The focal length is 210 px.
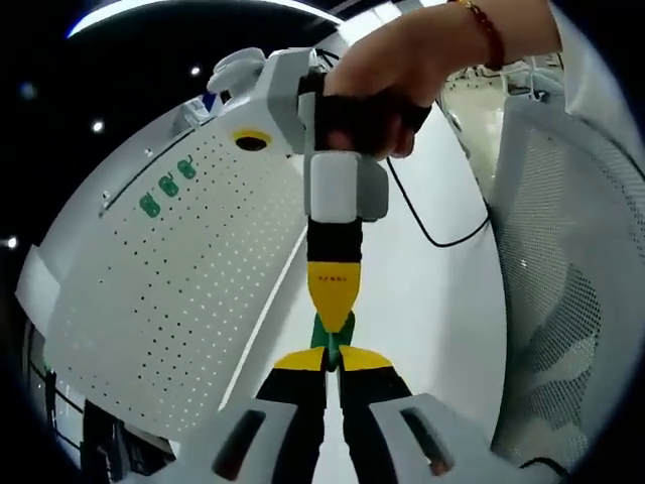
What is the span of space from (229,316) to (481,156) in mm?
2139

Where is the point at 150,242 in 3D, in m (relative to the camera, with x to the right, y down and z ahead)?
(-0.294, -0.007, 0.263)

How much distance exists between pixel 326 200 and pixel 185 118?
3151 mm

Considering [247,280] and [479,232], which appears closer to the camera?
[479,232]

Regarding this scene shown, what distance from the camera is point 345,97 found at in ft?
0.292

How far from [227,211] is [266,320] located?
0.236 metres

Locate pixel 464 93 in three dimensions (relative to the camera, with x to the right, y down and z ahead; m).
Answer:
(2.547, -2.869, 2.569)

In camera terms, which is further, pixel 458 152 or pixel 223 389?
pixel 458 152

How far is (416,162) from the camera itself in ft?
1.524

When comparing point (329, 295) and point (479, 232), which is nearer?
point (329, 295)

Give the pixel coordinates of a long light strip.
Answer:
[113,11]

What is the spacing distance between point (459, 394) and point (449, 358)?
0.146 ft

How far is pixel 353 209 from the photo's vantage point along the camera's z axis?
0.088m

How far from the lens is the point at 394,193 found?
1.434 ft

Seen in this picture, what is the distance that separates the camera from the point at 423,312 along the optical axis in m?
0.237

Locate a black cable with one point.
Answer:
[424,231]

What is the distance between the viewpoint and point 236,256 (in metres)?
0.395

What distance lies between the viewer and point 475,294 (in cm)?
20.5

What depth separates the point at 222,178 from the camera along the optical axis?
0.386 meters

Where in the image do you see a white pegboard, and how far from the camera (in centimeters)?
[171,293], 28.2 centimeters
